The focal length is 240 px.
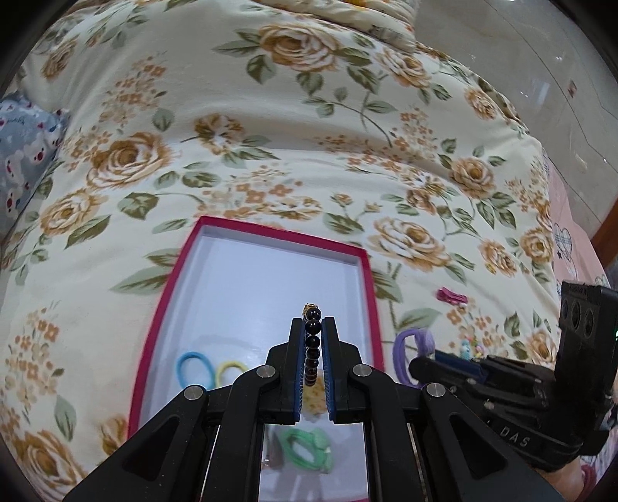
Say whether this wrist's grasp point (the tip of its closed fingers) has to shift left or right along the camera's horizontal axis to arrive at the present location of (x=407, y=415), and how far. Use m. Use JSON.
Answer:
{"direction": "right", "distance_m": 0.032}

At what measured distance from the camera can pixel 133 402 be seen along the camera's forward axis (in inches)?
4.74

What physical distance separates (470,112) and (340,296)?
2.156 feet

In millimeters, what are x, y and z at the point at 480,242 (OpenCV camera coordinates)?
(381, -50, 446)

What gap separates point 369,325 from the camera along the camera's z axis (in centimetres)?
24.4

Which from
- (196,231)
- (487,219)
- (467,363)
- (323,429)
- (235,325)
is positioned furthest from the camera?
(487,219)

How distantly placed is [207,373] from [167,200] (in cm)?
27.0

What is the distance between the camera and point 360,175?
44.2cm

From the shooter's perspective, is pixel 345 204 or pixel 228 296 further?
pixel 345 204

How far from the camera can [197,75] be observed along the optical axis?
294 millimetres

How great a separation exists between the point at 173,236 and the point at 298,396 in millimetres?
278

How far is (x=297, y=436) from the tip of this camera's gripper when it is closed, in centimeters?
11.4

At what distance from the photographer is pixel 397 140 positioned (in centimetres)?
47.9

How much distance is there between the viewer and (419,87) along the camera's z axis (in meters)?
0.416

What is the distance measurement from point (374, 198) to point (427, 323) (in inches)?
9.98

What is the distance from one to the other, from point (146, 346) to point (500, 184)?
879 millimetres

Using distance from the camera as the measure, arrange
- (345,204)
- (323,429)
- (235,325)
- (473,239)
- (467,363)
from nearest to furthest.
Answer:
(467,363), (323,429), (235,325), (345,204), (473,239)

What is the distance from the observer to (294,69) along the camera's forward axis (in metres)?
0.348

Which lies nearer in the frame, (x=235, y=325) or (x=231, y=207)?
(x=235, y=325)

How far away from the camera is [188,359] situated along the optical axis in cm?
18.2

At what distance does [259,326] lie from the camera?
22.5 cm

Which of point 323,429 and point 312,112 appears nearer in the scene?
point 323,429

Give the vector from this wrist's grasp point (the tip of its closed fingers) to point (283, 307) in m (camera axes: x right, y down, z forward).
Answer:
(-0.031, 0.011, 0.116)

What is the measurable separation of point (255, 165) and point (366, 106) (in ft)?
0.913

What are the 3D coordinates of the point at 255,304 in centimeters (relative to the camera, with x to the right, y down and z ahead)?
(-6.0, 4.2, 23.9)

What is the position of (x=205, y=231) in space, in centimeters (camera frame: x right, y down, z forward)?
(-13.3, -4.0, 27.0)

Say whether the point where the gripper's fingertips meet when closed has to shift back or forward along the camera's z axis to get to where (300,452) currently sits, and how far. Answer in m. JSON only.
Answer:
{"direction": "forward", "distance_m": 0.019}
